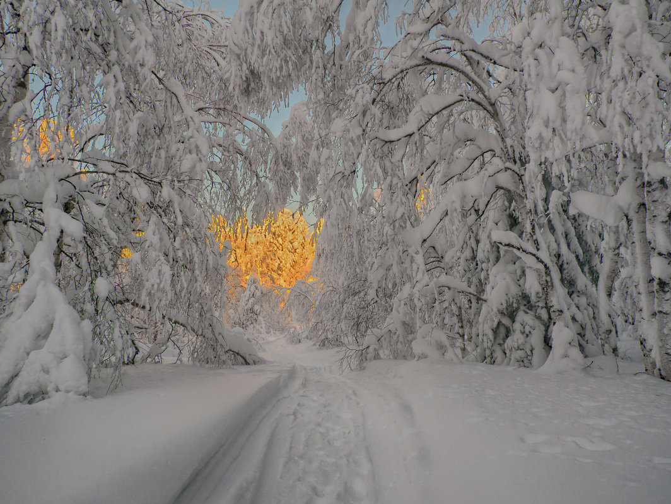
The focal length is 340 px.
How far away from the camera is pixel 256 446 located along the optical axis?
2825 millimetres

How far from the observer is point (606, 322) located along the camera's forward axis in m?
4.99

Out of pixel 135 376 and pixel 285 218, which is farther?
pixel 285 218

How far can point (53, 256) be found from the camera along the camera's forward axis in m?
3.41

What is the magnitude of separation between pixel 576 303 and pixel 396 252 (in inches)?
109

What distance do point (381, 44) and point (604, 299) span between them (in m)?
5.05

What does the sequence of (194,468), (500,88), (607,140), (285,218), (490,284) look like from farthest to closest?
(285,218)
(490,284)
(500,88)
(607,140)
(194,468)

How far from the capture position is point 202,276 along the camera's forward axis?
4467mm

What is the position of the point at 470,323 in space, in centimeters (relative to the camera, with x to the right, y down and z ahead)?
(252, 134, 638)

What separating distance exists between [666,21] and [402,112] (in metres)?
3.13

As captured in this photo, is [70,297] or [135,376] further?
[135,376]

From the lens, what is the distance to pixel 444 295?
5.83m

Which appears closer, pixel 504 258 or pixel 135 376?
pixel 135 376

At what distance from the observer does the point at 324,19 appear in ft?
16.6

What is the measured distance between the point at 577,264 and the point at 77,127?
22.1 feet

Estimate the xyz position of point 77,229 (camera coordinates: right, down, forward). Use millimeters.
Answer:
(-2432, -209, 3250)

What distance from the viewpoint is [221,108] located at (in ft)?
20.7

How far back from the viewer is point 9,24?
136 inches

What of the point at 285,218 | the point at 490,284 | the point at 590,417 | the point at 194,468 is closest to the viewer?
the point at 194,468

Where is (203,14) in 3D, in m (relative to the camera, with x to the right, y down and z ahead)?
(-2.59, -4.65, 6.75)

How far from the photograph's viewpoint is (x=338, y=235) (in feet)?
17.7

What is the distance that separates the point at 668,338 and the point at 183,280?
533cm

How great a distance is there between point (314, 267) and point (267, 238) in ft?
49.8
